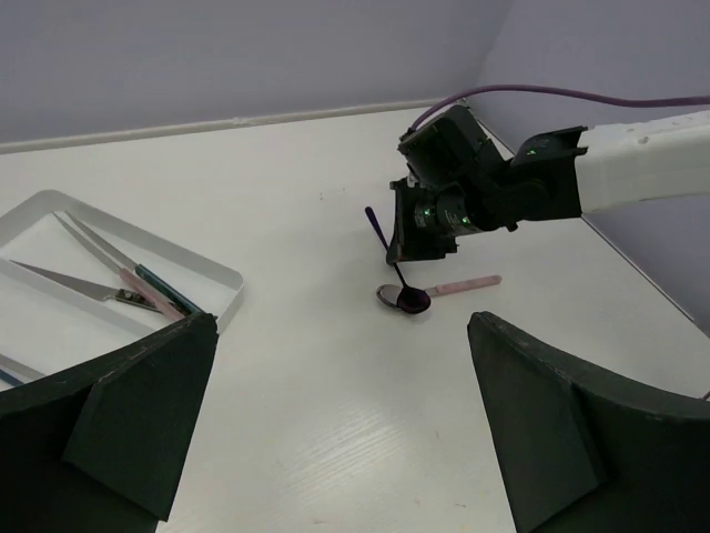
What's nearer the camera in this picture, the point at x=343, y=101 or the point at x=484, y=190?
point at x=484, y=190

What's nearer the camera in this picture, the point at x=285, y=394 or the point at x=236, y=164?
point at x=285, y=394

What's nearer the camera in this picture, the point at x=22, y=169 or the point at x=561, y=291?
point at x=22, y=169

Not the pixel distance, the real one: how far is the point at x=561, y=291 from the point at x=484, y=190 in millimetres? Number only.
340

How far away does the point at x=627, y=50 sit from the point where this was shot in millimetres? Number only.
715

